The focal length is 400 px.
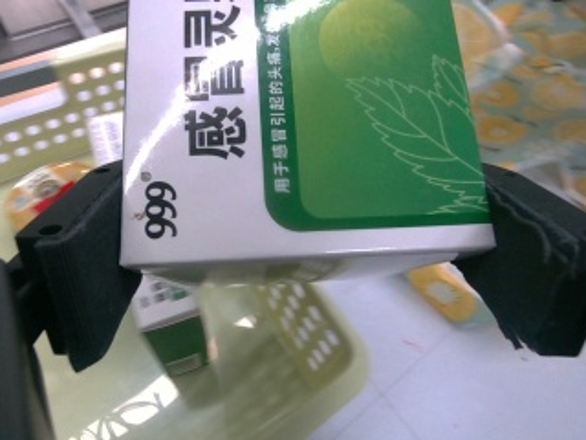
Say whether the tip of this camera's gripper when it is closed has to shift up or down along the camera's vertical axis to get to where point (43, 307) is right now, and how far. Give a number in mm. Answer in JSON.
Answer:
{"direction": "down", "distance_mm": 20}

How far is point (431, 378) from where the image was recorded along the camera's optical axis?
266 mm

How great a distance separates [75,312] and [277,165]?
4.5 cm

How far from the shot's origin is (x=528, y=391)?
0.27 m

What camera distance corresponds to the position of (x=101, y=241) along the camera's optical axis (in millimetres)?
71

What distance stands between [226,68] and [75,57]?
0.862 feet

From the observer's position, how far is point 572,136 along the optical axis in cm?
37.9

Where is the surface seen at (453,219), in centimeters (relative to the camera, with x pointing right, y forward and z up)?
(3.1, 7.9, 0.0)

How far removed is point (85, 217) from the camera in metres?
0.07

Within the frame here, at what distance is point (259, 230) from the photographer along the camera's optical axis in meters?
0.07

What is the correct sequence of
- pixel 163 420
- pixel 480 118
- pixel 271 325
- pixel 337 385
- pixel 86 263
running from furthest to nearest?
pixel 480 118
pixel 271 325
pixel 163 420
pixel 337 385
pixel 86 263

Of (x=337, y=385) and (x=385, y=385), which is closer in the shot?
(x=337, y=385)

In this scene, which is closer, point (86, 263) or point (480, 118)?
point (86, 263)

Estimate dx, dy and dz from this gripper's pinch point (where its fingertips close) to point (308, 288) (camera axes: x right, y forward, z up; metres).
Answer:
(0.008, 0.096, -0.040)

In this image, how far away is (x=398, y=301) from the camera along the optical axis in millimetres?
295

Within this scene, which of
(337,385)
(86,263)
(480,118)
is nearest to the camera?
(86,263)

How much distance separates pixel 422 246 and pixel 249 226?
33 mm

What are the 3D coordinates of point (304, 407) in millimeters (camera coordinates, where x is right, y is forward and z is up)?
(5, 170, -81)

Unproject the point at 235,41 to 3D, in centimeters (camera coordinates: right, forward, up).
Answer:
(-1.2, 8.4, 3.8)

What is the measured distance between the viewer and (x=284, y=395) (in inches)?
9.73

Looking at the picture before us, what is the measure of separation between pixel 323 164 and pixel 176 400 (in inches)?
8.46

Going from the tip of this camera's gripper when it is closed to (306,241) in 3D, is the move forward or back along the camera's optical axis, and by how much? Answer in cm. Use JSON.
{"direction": "back", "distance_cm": 3.5}

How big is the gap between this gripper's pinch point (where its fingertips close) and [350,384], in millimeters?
108

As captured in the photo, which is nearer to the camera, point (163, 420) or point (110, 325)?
point (110, 325)

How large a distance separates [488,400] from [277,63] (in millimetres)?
267

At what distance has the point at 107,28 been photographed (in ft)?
4.69

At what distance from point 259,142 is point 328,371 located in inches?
7.02
